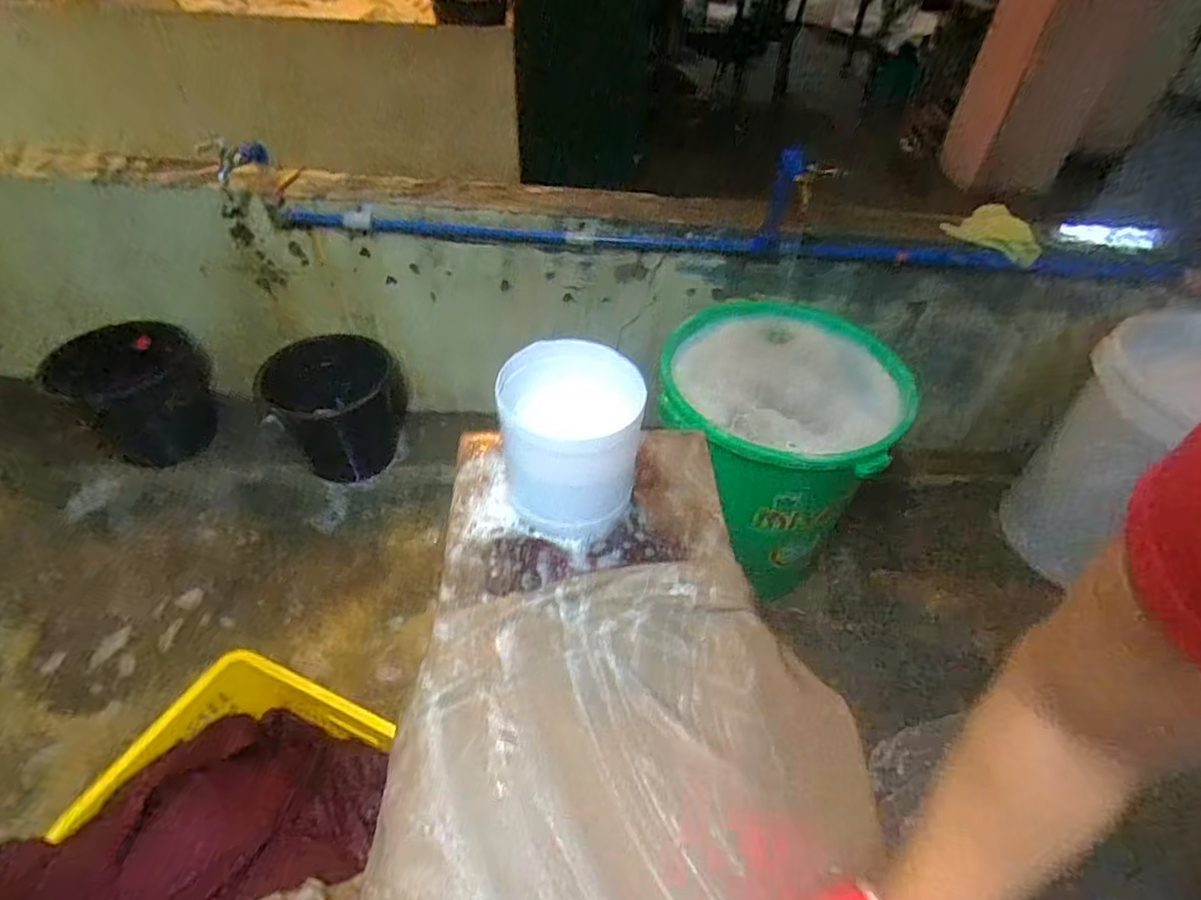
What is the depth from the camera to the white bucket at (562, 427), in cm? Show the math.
Edges: (571, 338), (571, 540)
Actual size across the line of sight ≈ 22.4 cm
Size in pixels = 540 − 338 = 202 px
Focal length ≈ 600 px
Distance = focal length × actual size / size in pixels = 600 × 22.4 / 202 = 66.5 cm
